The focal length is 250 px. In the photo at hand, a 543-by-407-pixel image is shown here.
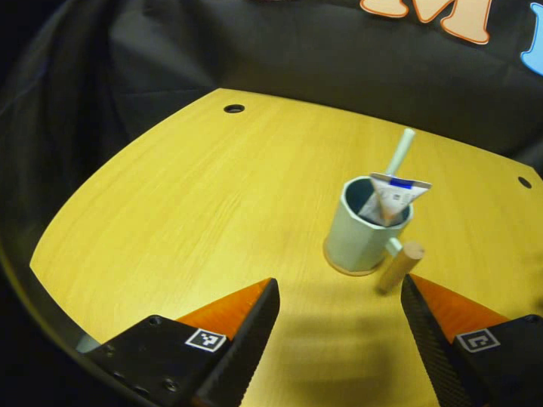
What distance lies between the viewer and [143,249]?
297 millimetres

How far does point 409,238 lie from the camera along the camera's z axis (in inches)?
12.27

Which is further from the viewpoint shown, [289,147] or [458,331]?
[289,147]

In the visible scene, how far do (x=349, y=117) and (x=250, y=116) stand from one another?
0.845 ft

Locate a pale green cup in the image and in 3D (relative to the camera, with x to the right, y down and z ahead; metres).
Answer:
(360, 233), at (0.083, 0.034, 0.218)

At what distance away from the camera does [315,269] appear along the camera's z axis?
0.285 metres

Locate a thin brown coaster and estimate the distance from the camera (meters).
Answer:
[349,272], 0.276 meters

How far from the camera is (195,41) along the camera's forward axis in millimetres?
534

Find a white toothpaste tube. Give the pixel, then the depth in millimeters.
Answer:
[393, 195], 165 millimeters

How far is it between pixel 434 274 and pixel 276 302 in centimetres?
25.2

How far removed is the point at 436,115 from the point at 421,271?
20.06 inches

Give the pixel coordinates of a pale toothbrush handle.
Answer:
[401, 148]

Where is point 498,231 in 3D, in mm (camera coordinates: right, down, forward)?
(409, 74, 299)

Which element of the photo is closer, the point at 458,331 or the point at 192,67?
the point at 458,331

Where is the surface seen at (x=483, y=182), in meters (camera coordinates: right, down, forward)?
(0.488, -0.047, 0.402)

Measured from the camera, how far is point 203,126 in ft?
1.696

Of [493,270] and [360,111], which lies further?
[360,111]

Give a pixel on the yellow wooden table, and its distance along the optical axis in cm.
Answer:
(200, 206), 35.5 cm

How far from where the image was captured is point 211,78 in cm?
62.7

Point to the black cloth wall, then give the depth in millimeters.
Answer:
(328, 63), 503 millimeters

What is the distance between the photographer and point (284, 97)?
0.637 m

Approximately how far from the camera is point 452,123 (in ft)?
1.634
